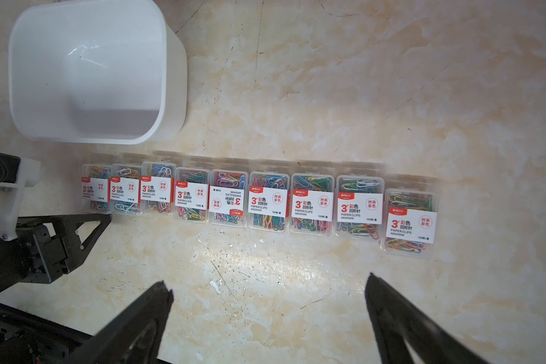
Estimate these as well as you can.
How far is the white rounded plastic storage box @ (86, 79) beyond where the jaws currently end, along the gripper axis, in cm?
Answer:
29.4
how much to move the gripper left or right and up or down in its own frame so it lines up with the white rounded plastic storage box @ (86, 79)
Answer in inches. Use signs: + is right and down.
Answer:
[-11.6, -2.8]
